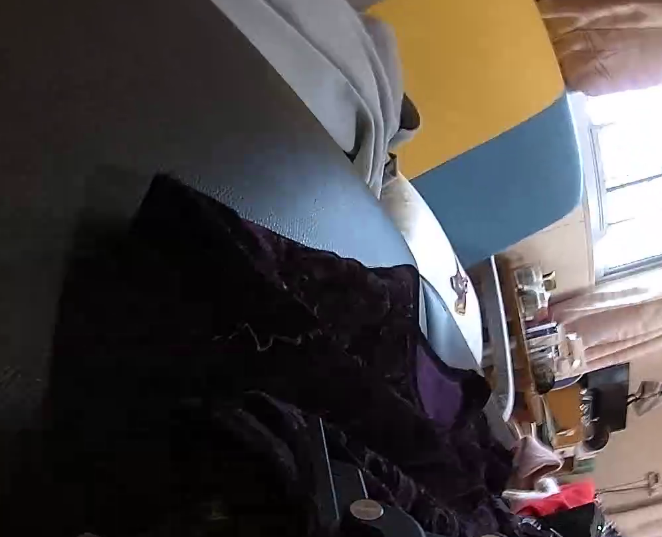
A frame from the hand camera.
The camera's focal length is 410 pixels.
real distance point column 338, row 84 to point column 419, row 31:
12.2 inches
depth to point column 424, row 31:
25.3 inches
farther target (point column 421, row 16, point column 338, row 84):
point column 421, row 16
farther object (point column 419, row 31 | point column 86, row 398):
point column 419, row 31
